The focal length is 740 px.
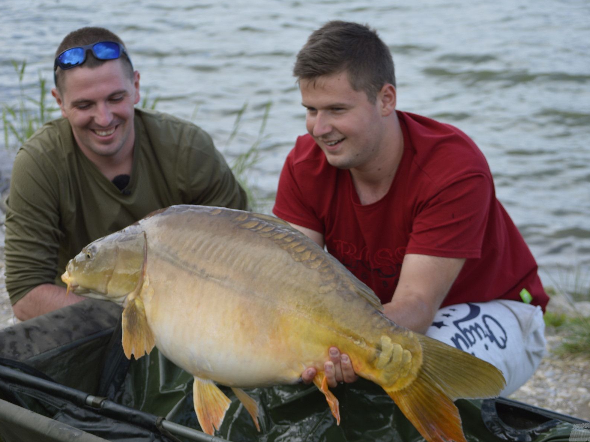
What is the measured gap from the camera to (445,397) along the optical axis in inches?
62.8

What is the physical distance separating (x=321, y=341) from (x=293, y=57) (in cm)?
691

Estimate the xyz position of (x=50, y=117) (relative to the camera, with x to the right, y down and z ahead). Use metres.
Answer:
(-1.64, -0.70, 4.98)

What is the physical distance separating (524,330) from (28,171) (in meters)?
1.86

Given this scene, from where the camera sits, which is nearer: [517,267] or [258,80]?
[517,267]

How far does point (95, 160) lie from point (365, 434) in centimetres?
144

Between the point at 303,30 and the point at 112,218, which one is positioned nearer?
the point at 112,218

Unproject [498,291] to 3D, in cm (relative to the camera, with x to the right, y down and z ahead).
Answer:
(71, 24, 258)

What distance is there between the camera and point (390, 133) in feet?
7.82

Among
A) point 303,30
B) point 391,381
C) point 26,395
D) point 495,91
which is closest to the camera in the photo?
point 391,381

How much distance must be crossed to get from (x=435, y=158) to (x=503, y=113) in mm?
4867

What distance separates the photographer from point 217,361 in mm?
1658

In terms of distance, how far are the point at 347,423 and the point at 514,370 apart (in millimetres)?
682

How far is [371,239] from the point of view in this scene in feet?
8.09

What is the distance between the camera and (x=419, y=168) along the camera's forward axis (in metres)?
2.35

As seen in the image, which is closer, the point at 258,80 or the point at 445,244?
the point at 445,244

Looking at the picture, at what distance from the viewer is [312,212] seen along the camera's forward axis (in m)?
2.57

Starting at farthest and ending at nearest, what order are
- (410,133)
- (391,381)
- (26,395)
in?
(410,133), (26,395), (391,381)

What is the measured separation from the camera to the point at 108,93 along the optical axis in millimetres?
2741

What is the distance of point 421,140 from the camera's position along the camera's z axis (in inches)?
94.3

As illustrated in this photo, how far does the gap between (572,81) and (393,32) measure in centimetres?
237

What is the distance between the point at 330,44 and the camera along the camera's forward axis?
2.31 m

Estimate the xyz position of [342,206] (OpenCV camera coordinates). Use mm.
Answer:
(159, -51, 2510)
